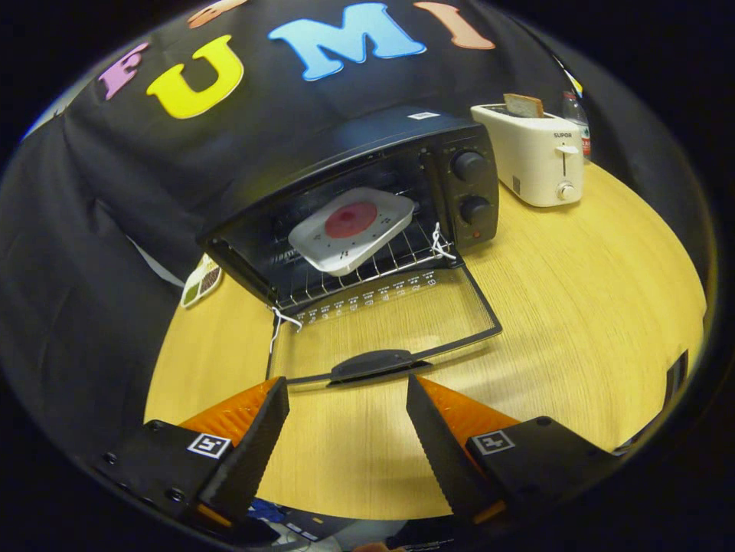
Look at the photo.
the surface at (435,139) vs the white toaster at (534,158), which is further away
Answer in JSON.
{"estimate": "white toaster at (534,158)"}
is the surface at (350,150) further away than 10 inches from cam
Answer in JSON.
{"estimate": false}
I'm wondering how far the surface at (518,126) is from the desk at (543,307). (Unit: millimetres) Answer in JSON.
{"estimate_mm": 275}
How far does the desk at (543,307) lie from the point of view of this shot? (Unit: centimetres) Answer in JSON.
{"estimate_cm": 22.1}
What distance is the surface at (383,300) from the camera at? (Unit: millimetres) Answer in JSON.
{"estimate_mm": 301}
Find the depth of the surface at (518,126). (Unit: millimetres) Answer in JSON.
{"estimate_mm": 223}
